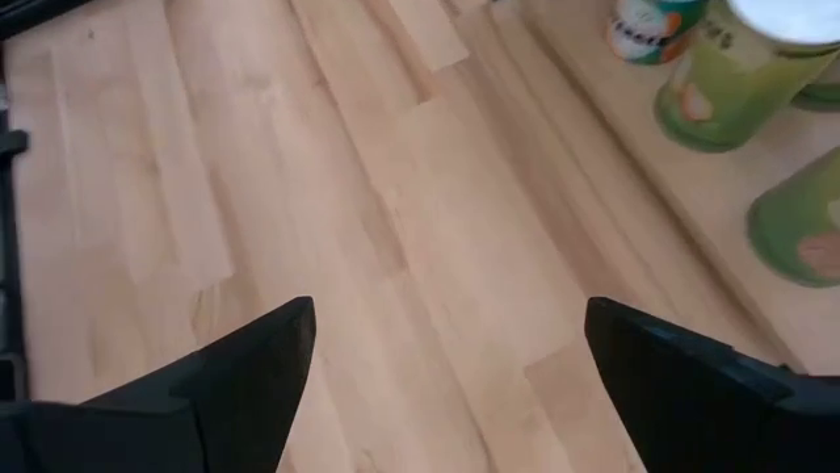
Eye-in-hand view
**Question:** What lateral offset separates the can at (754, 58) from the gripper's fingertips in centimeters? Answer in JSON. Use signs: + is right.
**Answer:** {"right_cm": 16}

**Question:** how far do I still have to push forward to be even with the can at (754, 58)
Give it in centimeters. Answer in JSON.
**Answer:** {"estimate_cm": 14}

